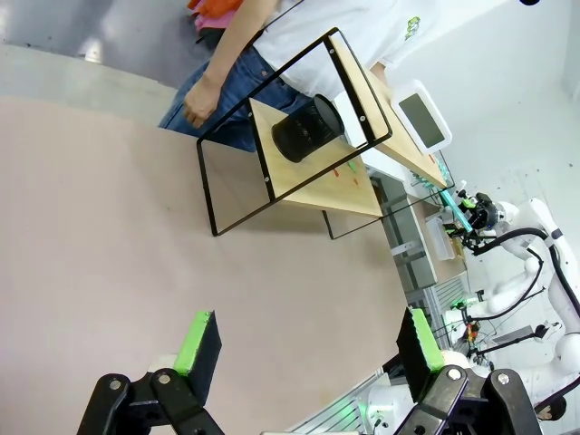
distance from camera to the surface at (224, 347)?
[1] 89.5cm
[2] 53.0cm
[2]
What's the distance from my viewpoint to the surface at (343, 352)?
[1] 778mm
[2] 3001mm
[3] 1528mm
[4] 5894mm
[1]
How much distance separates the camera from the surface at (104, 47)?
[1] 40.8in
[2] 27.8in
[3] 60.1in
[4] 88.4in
[3]
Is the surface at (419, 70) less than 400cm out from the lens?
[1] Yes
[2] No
[1]
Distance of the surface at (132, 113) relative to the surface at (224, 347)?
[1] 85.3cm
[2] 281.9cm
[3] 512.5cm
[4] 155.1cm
[4]
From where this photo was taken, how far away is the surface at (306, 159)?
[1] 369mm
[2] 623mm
[2]
